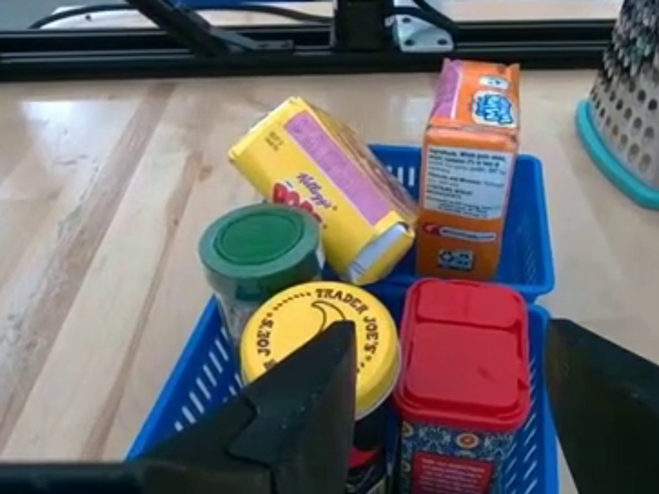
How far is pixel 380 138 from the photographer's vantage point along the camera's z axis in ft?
1.536

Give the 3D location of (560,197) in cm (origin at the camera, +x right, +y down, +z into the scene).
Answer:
(16.2, -3.5, 39.7)

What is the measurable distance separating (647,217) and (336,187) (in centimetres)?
24.9

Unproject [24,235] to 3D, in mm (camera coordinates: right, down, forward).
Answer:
(-199, -8, 407)

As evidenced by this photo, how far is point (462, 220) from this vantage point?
10.45 inches

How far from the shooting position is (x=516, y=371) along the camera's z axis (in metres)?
0.196

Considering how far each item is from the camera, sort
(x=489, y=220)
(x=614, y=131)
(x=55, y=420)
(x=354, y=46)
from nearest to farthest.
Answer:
(x=489, y=220) → (x=55, y=420) → (x=614, y=131) → (x=354, y=46)

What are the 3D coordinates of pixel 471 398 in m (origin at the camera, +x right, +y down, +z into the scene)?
(0.047, 0.050, 0.189)

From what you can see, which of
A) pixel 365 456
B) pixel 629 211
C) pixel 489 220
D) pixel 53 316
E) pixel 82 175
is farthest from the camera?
pixel 82 175

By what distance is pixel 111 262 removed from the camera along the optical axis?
1.250 ft

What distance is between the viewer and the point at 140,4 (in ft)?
1.722

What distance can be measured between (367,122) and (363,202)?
26.2cm

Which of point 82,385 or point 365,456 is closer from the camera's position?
point 365,456

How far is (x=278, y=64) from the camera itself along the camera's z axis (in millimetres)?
552

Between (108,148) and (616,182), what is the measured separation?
0.388 metres

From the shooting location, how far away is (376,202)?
243mm

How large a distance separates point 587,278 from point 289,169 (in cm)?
20.0

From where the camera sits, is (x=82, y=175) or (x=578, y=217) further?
(x=82, y=175)

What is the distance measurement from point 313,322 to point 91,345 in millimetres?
194

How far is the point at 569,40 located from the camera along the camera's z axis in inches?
21.39

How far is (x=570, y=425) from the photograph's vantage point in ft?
0.293

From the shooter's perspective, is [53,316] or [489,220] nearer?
[489,220]

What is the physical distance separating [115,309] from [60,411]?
6.7 centimetres
